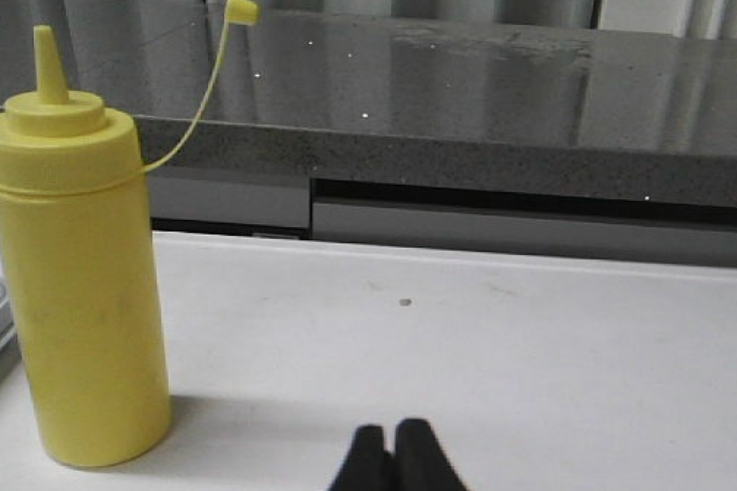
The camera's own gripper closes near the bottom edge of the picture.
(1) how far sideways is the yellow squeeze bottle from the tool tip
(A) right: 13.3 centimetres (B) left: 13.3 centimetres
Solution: (B) left: 13.3 centimetres
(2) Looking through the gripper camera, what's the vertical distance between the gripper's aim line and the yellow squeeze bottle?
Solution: up: 0.5 centimetres
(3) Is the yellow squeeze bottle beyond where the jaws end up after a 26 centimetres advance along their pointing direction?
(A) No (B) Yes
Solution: (A) No
